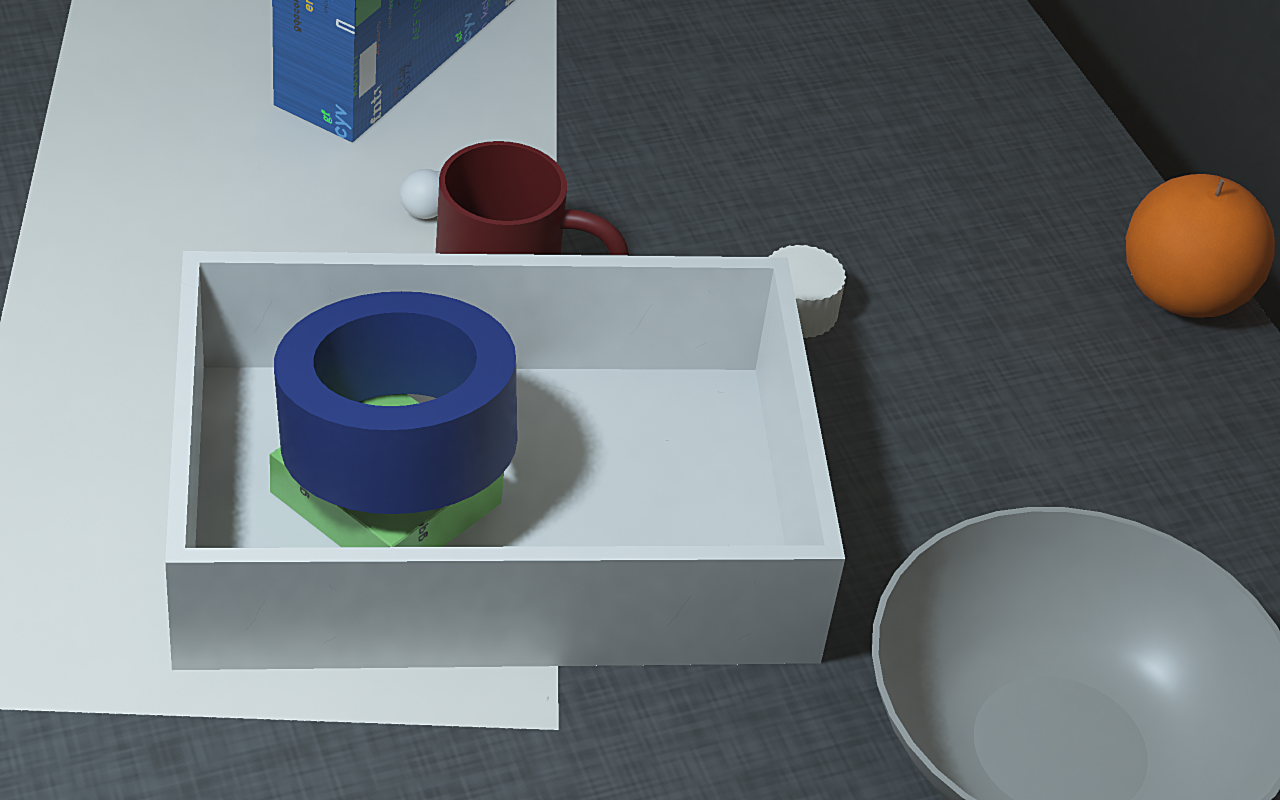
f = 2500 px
> How far into the scene is the point at <755, 415>, counting from the camera? Give it in cm.
128.1 cm
> What's the distance to the point at <780, 411> from the camera position? Give it in cm.
123.4 cm
> depth check: the point at <173, 606> vs the point at <76, 267>, which is farther
the point at <76, 267>
> Please report the distance between the lens and the point at <825, 631>. Give it in cm.
115.8 cm
> distance from camera to the point at <989, 778>? Give it in cm.
113.2 cm
> Distance between the point at <780, 411> and the point at <825, 631> please
Give it in cm.
12.8 cm
> How far would I have to move to get from the point at <989, 778> to the point at <173, 606> in a straight line? Give it in cm.
37.4 cm
